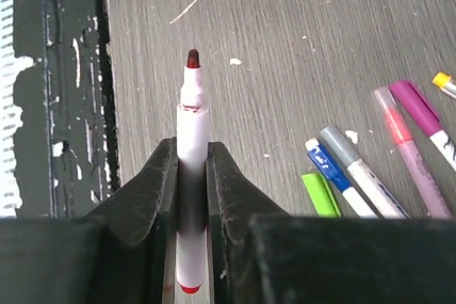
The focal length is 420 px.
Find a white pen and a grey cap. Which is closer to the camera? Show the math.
White pen: at (194, 110), depth ≈ 11.5 cm
Grey cap: at (330, 137), depth ≈ 29.0 cm
Compare the depths: 11.5 < 29.0
Answer: white pen
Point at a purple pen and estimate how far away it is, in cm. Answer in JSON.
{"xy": [394, 122], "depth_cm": 27.6}
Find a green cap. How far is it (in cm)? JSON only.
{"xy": [326, 206], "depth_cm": 28.2}
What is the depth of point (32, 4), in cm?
43.4
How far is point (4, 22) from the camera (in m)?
0.445
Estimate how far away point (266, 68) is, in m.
0.328
